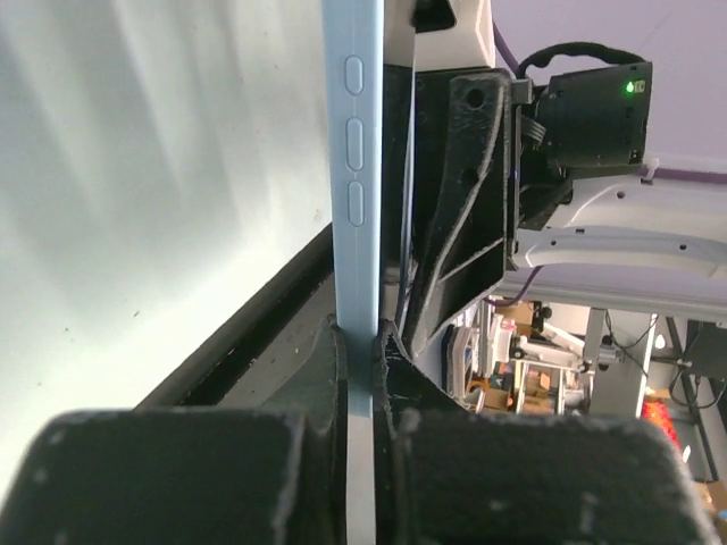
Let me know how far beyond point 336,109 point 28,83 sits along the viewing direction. About 2.8 inches
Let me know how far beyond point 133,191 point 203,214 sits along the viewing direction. About 1.7 inches
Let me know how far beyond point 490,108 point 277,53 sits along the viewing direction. About 4.6 inches
